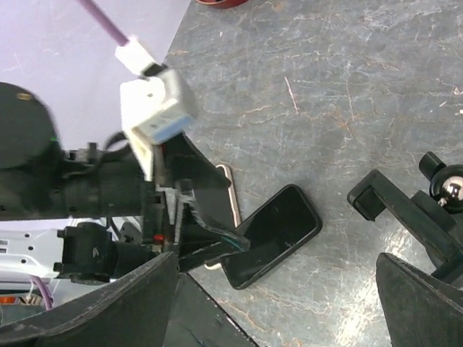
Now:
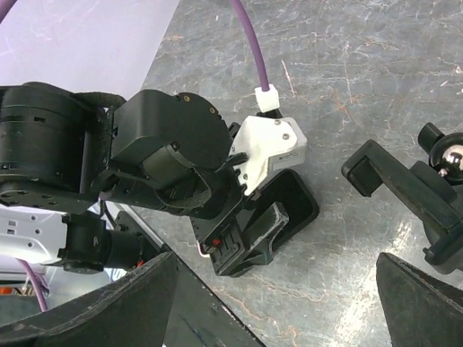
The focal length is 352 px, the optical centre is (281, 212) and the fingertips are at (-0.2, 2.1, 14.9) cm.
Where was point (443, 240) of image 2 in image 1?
[444, 268]
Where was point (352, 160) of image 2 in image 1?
[357, 189]
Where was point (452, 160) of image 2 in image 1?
[451, 190]
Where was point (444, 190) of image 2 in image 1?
[444, 219]
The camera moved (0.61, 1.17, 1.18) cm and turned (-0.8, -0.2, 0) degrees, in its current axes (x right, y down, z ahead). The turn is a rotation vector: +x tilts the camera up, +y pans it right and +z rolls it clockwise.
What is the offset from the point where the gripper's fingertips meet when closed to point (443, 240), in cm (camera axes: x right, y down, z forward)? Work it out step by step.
Match in image 1: (444, 268)
Lens distortion: small
Corrected for the turn = (444, 268) rotated by (0.8, 0.2, 0) degrees = (445, 263)
Parallax in y = 263 - 240 = 23 px
Pixels from centre = 263 - 212 = 51 px
Depth = (focal length * move down - pixels from centre * move ahead) / parallax = (352 * 1.17 - 51 * 1.18) / 23 = (411.84 - 60.18) / 23 = 351.66 / 23 = 15.3 cm
Right of the camera = (x - centre x) * depth / focal length = (443 - 281) * 15.3 / 352 = 7.0 cm
Down from the camera = (y - centre y) * depth / focal length = (240 - 212) * 15.3 / 352 = 1.2 cm
Offset = (right, down, depth) - fingertips = (7.0, 1.2, 15.3) - (-0.2, 2.1, 14.9) = (7.2, -0.9, 0.4) cm
Would closing now pinch that exact spot? no
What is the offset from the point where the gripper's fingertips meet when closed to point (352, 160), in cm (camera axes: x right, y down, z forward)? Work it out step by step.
Match in image 1: (357, 189)
Lens distortion: small
Corrected for the turn = (357, 189) rotated by (0.8, 0.2, 0) degrees = (358, 184)
Parallax in y = 184 - 160 = 24 px
Pixels from centre = 184 - 212 = -28 px
Depth = (focal length * move down - pixels from centre * move ahead) / parallax = (352 * 1.17 - (-28) * 1.18) / 24 = (411.84 - (-33.04)) / 24 = 444.88 / 24 = 18.5 cm
Right of the camera = (x - centre x) * depth / focal length = (352 - 281) * 18.5 / 352 = 3.7 cm
Down from the camera = (y - centre y) * depth / focal length = (160 - 212) * 18.5 / 352 = -2.7 cm
Offset = (right, down, depth) - fingertips = (3.7, -2.7, 18.5) - (-0.2, 2.1, 14.9) = (3.9, -4.8, 3.6) cm
Would closing now pinch that exact spot? no
